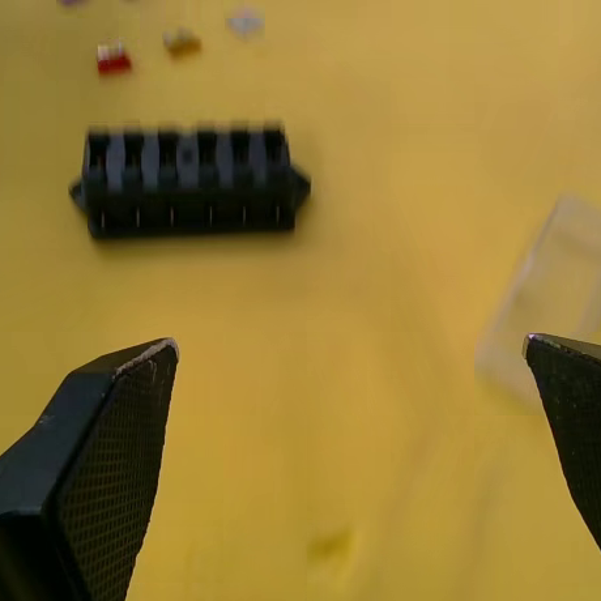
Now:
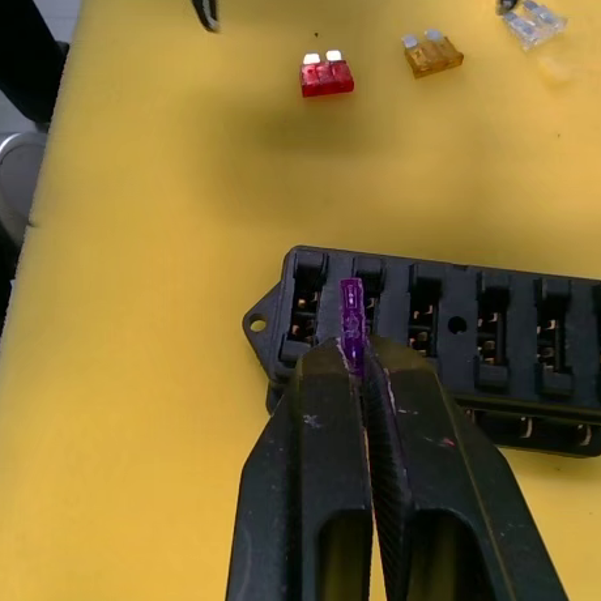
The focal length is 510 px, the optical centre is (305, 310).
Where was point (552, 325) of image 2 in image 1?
[242, 150]
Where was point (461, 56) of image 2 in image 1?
[200, 41]
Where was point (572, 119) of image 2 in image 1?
[271, 70]
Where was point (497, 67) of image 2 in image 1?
[224, 47]
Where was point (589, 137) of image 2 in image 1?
[282, 79]
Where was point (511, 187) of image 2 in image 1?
[235, 109]
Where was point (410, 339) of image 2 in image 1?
[165, 173]
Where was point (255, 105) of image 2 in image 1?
[66, 81]
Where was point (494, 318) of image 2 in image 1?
[212, 157]
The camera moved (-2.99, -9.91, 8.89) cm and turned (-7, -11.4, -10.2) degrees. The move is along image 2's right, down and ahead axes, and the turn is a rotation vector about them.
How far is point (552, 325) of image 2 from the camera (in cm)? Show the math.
In image 1: (242, 150)
Lens distortion: small
Without the rotation = (242, 150) rotated by (7, 11.4, 10.2) degrees = (379, 78)
Shift in y = 78 - 325 = -247 px
Pixels from centre = 78 - 310 = -232 px
Depth = (focal length * move down - pixels from centre * move ahead) / shift = (510 * (-9.91) - (-232) * 8.89) / (-247) = (-5054.1 - (-2062.48)) / (-247) = -2991.62 / (-247) = 12.1 cm
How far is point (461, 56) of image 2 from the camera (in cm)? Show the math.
In image 1: (200, 41)
Lens distortion: small
Without the rotation = (200, 41) rotated by (7, 11.4, 10.2) degrees = (356, -47)
Shift in x = 356 - 461 = -105 px
Pixels from centre = 356 - 305 = 51 px
Depth = (focal length * move right - pixels from centre * move ahead) / shift = (510 * (-2.99) - 51 * 8.89) / (-105) = (-1524.9 - 453.39) / (-105) = -1978.29 / (-105) = 18.8 cm
